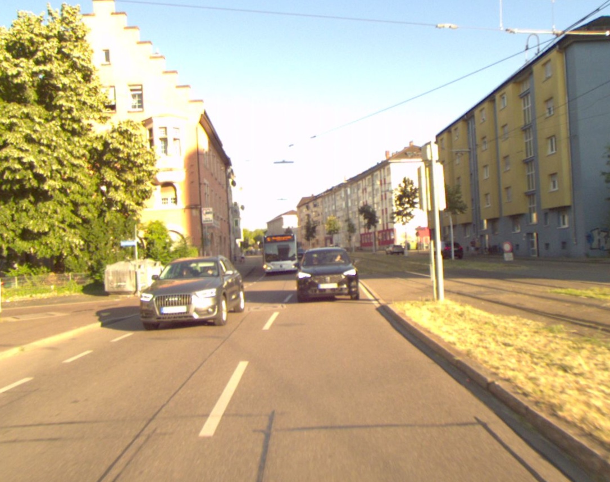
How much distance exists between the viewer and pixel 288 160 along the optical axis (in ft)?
126

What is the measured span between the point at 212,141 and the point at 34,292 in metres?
24.0

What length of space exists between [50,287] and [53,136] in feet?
28.4

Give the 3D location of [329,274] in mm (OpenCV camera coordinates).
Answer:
(719, 1063, 15780)

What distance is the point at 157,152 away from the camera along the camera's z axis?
1410 inches

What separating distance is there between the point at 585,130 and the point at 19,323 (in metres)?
36.2

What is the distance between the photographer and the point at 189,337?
1045 cm

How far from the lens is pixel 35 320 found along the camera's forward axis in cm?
1579

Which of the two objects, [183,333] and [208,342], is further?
[183,333]

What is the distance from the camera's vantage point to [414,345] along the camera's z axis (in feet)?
27.4

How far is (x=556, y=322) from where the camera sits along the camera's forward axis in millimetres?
9922

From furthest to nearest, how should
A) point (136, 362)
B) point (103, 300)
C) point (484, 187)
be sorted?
point (484, 187), point (103, 300), point (136, 362)

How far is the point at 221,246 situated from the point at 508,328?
130 feet

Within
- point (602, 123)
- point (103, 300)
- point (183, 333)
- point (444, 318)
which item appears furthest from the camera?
point (602, 123)

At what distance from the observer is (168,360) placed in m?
8.16

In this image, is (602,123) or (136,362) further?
(602,123)

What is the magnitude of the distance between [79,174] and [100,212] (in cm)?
660

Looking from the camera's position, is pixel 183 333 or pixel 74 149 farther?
pixel 74 149

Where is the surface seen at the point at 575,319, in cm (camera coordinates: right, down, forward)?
(521, 153, 1004)

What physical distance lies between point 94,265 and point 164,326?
18.5 m

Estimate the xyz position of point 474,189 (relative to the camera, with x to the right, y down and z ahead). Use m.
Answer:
(18.14, -5.54, 56.09)

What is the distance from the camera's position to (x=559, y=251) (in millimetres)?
39494

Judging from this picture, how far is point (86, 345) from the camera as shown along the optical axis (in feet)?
34.2
